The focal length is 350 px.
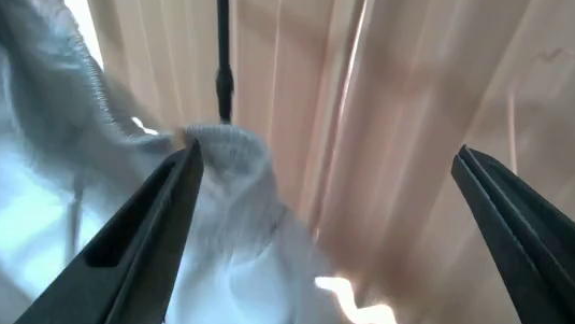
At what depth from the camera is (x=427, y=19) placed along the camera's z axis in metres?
0.599

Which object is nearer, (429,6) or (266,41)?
(429,6)

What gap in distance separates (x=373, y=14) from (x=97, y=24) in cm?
108.3

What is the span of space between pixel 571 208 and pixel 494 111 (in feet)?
0.756

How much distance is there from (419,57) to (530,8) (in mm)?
180

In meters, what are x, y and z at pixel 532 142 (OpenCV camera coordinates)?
(0.443, -0.035, 0.606)

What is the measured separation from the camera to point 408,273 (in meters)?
0.939

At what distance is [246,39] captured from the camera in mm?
888

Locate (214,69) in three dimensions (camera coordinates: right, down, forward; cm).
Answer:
(-21.1, -26.9, 103.4)

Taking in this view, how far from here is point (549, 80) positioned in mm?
549

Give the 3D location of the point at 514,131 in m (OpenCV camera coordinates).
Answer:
(0.416, -0.056, 0.619)

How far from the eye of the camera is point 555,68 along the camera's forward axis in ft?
1.768

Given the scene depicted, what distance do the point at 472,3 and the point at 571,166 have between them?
0.329m

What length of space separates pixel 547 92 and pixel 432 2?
9.54 inches

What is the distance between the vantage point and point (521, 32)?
540 mm

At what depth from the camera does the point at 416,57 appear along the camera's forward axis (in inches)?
25.29

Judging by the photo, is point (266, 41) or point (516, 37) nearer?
point (516, 37)

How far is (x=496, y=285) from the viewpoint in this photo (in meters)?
0.782

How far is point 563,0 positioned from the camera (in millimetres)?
493

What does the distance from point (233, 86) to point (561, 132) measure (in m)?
0.756
